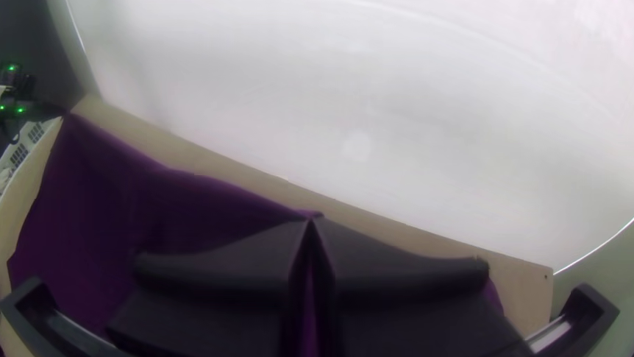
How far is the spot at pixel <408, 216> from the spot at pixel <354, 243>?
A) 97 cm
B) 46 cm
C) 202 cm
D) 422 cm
B
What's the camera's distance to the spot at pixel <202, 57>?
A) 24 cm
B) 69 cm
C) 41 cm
C
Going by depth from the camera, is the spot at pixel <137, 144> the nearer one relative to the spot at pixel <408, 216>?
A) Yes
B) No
A
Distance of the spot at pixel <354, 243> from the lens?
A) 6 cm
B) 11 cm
A
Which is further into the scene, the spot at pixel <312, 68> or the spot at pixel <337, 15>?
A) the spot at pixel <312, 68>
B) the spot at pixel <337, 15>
A
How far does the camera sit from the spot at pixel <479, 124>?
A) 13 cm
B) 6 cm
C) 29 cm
C
